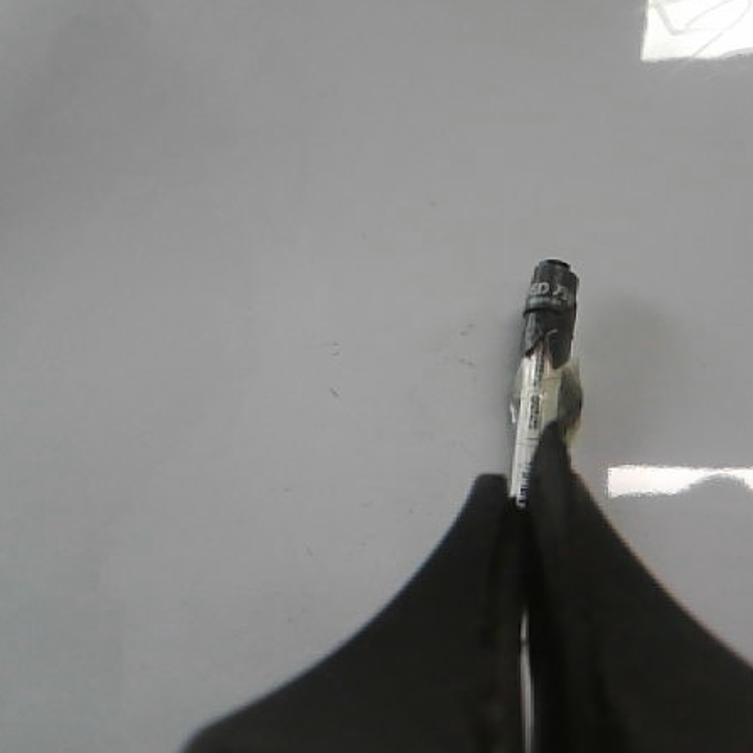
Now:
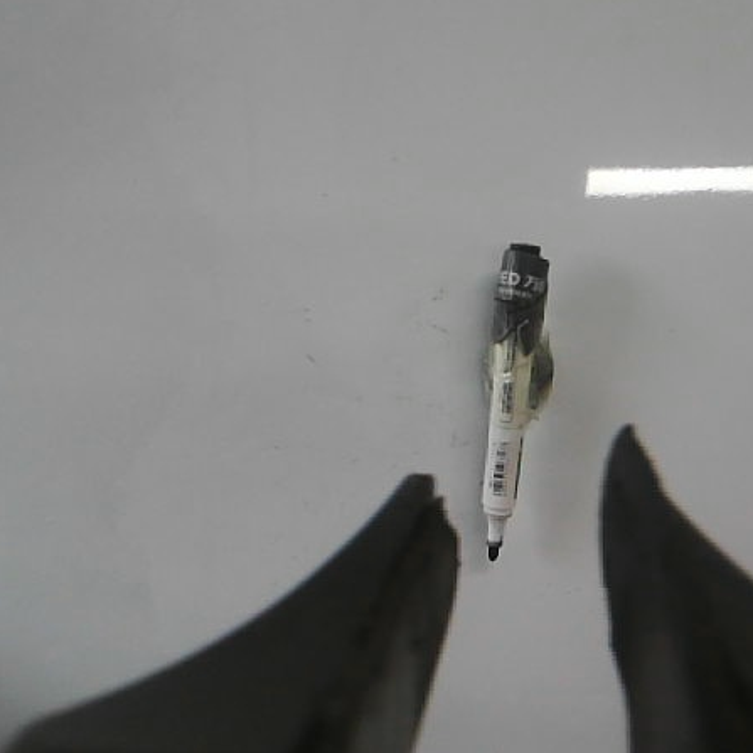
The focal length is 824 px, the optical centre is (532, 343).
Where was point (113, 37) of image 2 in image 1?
[192, 105]
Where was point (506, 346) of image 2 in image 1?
[534, 358]
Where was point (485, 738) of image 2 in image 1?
out of view
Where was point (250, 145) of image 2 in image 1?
[300, 193]
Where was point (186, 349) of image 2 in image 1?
[209, 381]
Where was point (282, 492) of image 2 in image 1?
[286, 539]
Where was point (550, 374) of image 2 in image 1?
[578, 404]
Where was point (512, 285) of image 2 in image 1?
[542, 294]
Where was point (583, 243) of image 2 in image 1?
[611, 281]
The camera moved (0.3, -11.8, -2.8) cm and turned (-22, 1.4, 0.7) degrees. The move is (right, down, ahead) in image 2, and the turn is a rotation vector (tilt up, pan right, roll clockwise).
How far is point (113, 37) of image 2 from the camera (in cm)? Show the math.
In image 1: (192, 105)
Lens distortion: small
Without the rotation = (192, 105) rotated by (22, -1.4, -0.7) degrees = (84, -304)
Parallax in y = -304 − 37 = -341 px
Pixels from centre = -304 − 343 = -647 px
Depth = (focal length × move down − pixels from centre × move ahead) / parallax = (824 × (-11.8) − (-647) × (-2.8)) / (-341) = (-9723.2 − 1811.6) / (-341) = -11534.8 / (-341) = 33.8 cm
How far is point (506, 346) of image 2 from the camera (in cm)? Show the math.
In image 1: (534, 358)
Lens distortion: small
Without the rotation = (534, 358) rotated by (22, -1.4, -0.7) degrees = (511, 27)
Parallax in y = 27 − 346 = -319 px
Pixels from centre = 27 − 343 = -316 px
Depth = (focal length × move down − pixels from centre × move ahead) / parallax = (824 × (-11.8) − (-316) × (-2.8)) / (-319) = (-9723.2 − 884.8) / (-319) = -10608 / (-319) = 33.3 cm
